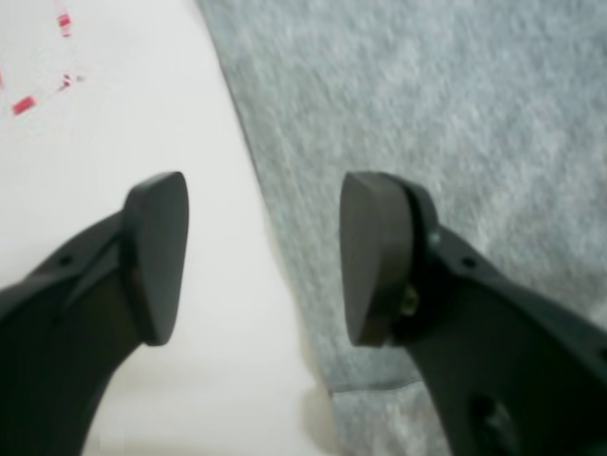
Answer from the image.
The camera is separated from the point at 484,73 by 18.4cm.
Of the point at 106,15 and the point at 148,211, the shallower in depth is the point at 148,211.
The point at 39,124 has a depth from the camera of 27.2cm.
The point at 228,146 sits 22.8cm from the camera.
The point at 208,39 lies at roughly 22.2cm from the camera.
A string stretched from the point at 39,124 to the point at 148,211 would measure 24.7cm.
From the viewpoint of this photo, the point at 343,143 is 20.5cm away.
